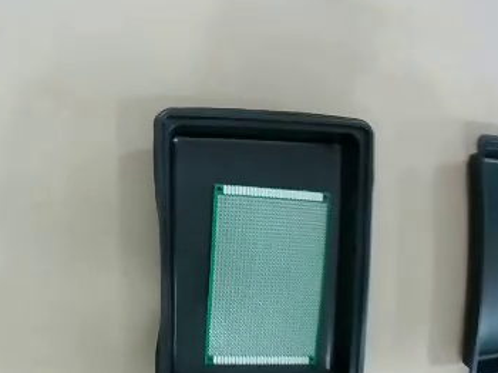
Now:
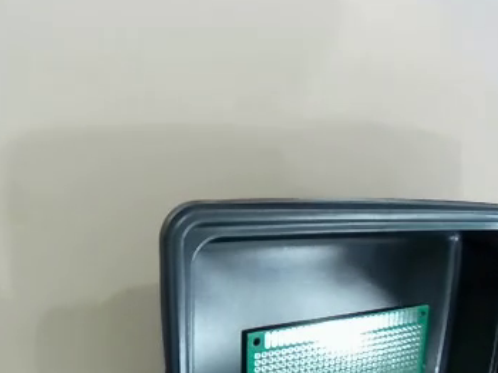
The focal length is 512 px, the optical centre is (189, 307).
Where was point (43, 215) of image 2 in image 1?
[86, 108]
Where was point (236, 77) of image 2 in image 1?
[194, 49]
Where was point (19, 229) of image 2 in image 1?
[73, 114]
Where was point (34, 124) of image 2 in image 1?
[87, 65]
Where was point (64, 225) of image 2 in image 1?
[96, 114]
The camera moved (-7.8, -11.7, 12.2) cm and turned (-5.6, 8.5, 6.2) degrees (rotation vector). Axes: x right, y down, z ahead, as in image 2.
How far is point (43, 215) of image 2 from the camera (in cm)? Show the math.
Same point in image 1: (86, 108)
Lens distortion: too large to triangulate
Depth by eye ≈ 16.0 cm
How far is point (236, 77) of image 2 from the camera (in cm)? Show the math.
Same point in image 1: (194, 49)
Lens distortion: too large to triangulate
Depth by eye ≈ 16.6 cm
